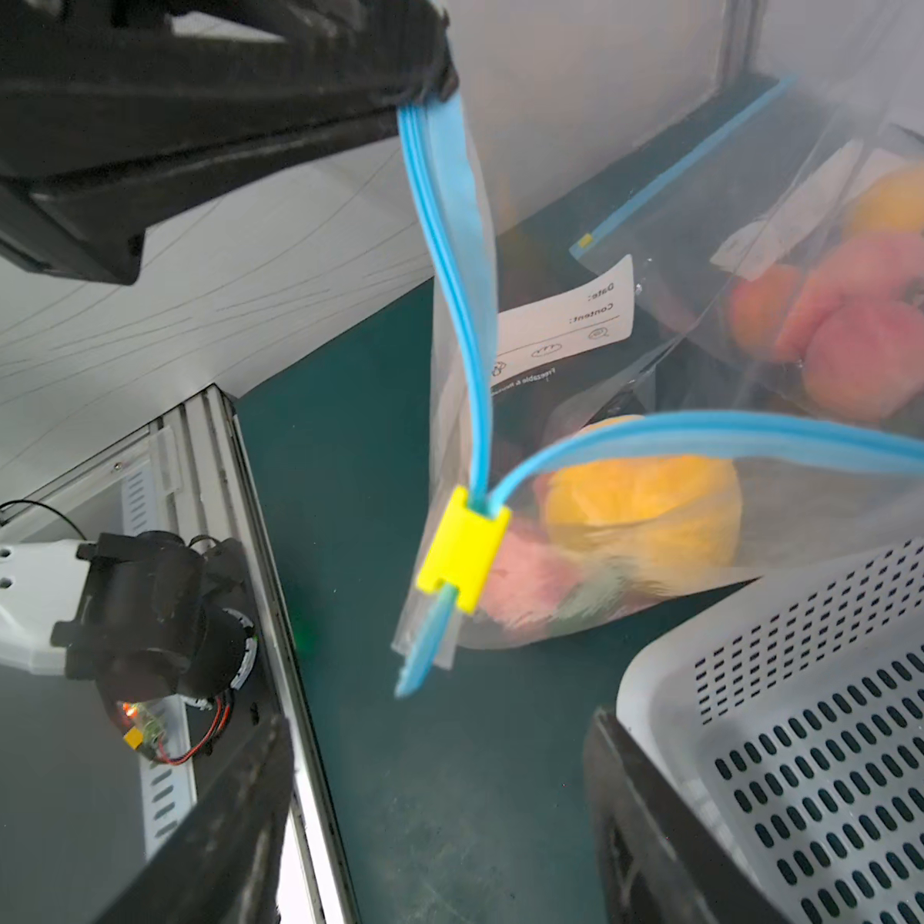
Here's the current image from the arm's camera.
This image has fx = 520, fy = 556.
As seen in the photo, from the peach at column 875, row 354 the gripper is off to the left.
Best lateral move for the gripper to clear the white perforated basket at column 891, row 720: left.
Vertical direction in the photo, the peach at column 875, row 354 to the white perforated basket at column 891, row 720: down.
